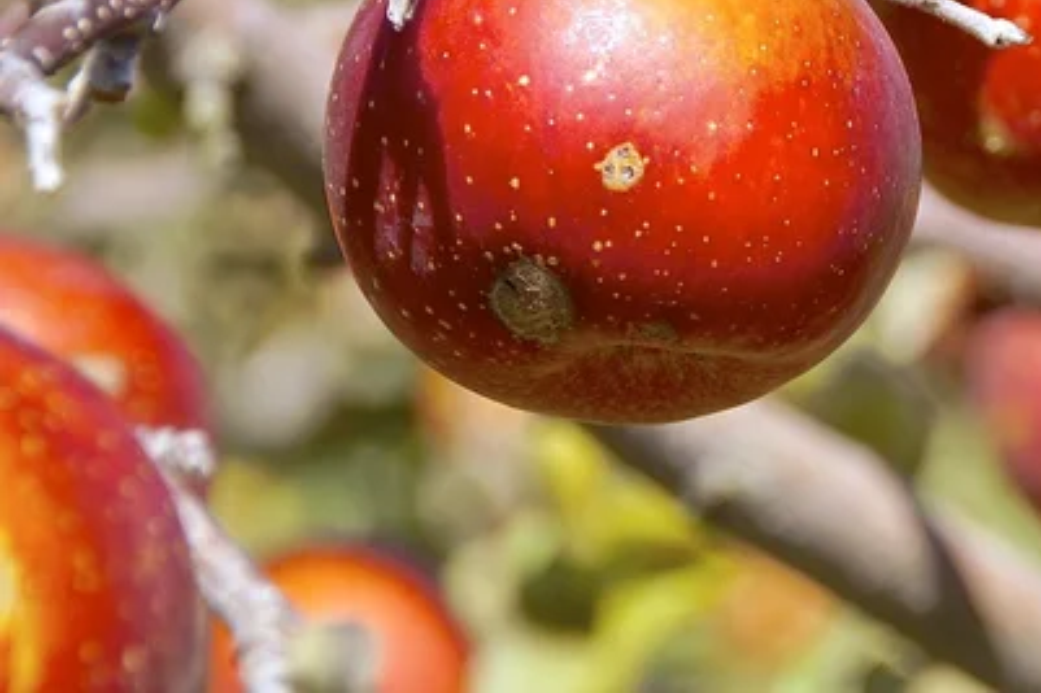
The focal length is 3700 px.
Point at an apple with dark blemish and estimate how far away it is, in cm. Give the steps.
Pixel: (621, 162)
Edges: (325, 162), (917, 162)
Apparent span = 917 - 325 = 592 px
Real span ~ 7.1 cm
Depth = focal length * real span / apparent span = 3700 * 7.1 / 592 = 44.4 cm
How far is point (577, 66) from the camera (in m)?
0.435
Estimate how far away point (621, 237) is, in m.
0.436
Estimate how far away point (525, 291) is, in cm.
44.1
